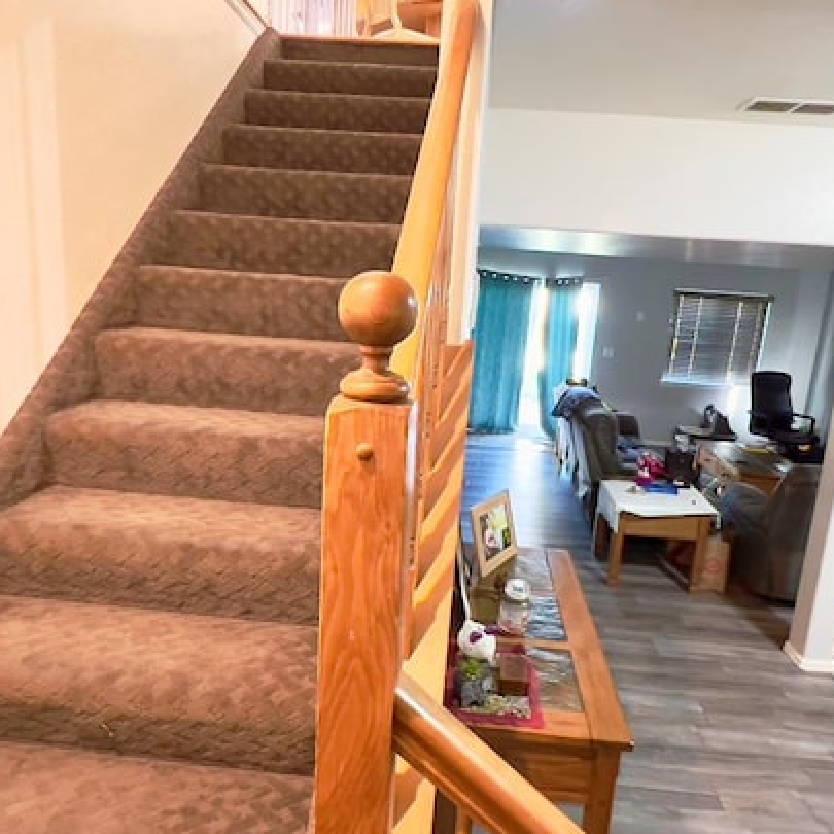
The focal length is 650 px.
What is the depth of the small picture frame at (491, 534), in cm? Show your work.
Edges: (490, 496), (496, 571)
Real span ≈ 27.1 cm
Span in pixels = √((496 − 490)² + (571 − 496)²) = 75 px
Distance = focal length × real span / span in pixels = 650 × 27.1 / 75 = 234.9 cm
